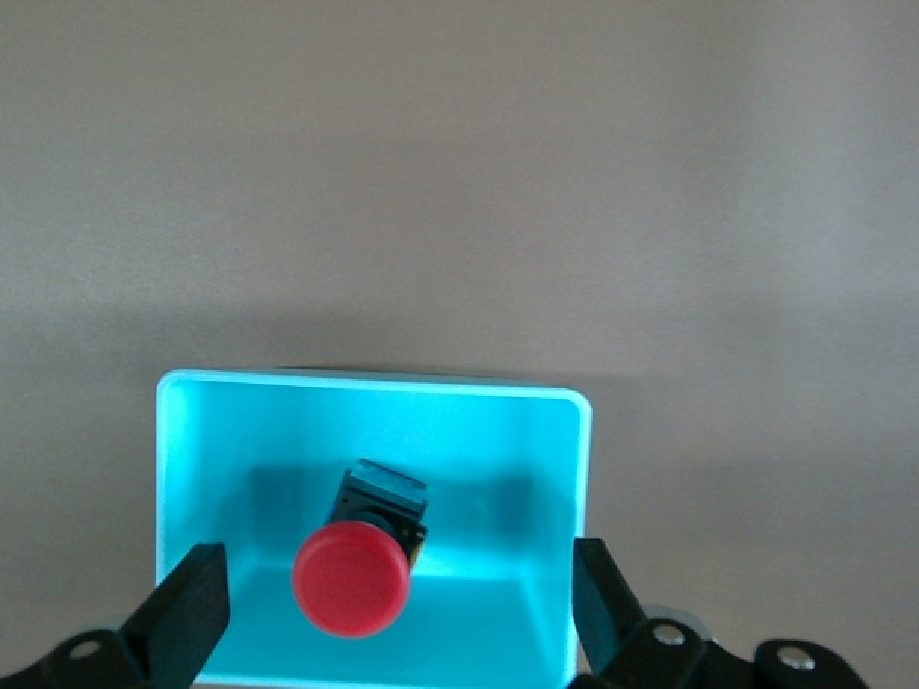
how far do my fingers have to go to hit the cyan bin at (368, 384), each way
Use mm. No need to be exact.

left: 14 mm / up: 42 mm / forward: 35 mm

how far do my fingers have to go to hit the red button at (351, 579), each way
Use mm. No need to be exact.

left: 18 mm / down: 19 mm / forward: 21 mm

